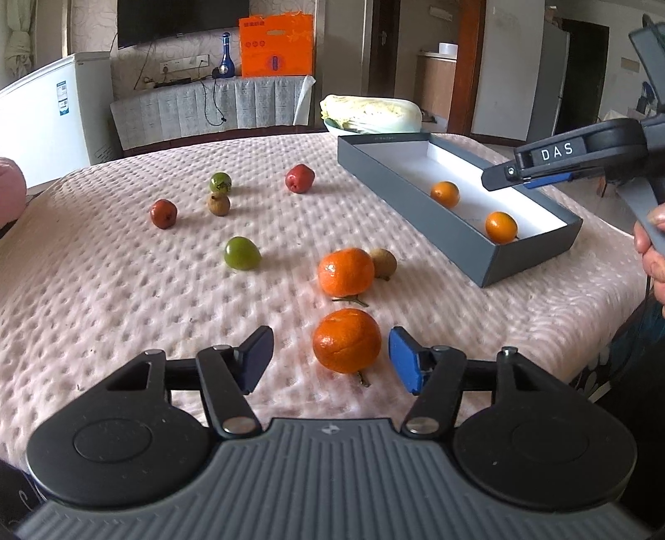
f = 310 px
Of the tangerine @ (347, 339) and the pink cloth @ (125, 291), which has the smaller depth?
tangerine
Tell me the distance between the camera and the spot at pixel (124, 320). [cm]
19.6
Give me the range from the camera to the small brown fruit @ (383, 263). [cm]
23.8
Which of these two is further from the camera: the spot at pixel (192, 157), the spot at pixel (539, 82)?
spot at pixel (539, 82)
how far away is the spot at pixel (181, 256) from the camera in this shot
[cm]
26.1
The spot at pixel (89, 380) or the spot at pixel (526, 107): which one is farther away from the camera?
spot at pixel (526, 107)
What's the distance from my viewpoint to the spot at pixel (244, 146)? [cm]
52.1
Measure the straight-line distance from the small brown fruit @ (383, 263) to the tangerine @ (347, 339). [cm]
9.3
